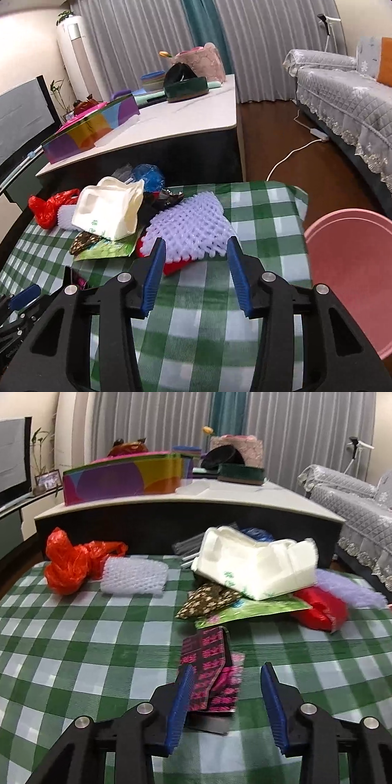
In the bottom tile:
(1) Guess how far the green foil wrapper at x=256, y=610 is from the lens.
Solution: 0.209 m
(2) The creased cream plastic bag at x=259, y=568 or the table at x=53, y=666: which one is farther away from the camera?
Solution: the creased cream plastic bag
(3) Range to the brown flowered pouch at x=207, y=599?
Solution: 0.209 m
